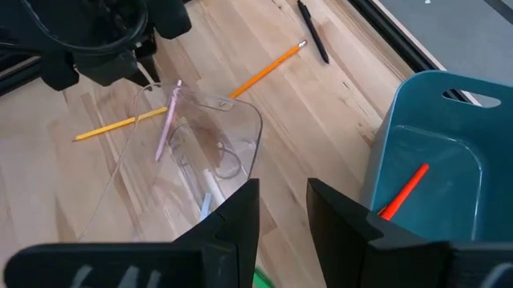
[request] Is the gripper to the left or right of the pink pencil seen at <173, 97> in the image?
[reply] right
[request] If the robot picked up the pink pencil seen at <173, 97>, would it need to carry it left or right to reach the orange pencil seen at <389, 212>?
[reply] right
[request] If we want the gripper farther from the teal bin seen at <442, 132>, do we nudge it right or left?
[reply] left
